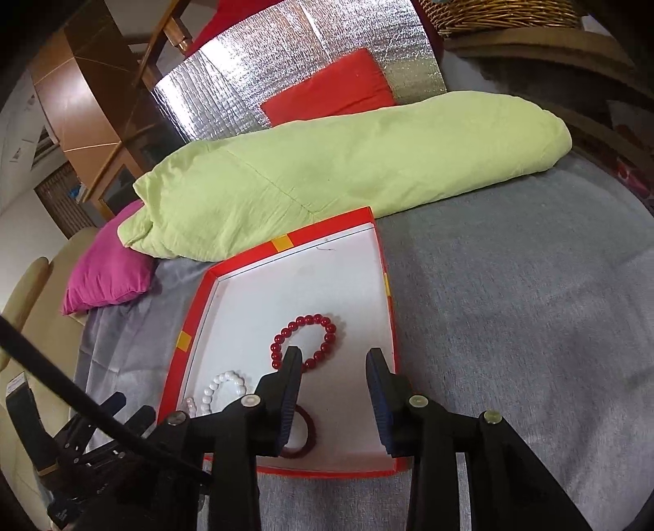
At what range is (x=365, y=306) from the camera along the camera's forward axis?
22.8 cm

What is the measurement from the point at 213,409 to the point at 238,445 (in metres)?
0.21

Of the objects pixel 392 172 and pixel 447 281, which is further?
pixel 392 172

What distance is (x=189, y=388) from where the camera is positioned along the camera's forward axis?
0.26 metres

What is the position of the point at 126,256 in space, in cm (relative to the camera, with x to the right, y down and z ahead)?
(-49.7, -7.6, 45.8)

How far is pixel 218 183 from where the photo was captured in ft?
1.11

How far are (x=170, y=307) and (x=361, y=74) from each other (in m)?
0.82

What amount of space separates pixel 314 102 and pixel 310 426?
0.84 m

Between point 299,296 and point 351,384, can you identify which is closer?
point 351,384

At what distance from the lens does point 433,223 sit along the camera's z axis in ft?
0.88

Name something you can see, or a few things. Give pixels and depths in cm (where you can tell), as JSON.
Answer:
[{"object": "box", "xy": [196, 311], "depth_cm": 32.7}, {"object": "red bracelet", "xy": [305, 341]}]

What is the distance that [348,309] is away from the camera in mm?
234

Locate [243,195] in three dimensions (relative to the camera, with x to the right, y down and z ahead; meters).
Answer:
(-0.130, -0.137, 0.338)

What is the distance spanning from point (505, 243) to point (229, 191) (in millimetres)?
369

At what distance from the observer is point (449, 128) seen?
0.793ft

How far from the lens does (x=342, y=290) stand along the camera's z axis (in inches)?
9.99

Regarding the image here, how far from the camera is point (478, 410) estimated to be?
13.4cm

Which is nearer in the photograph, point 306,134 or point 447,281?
point 447,281
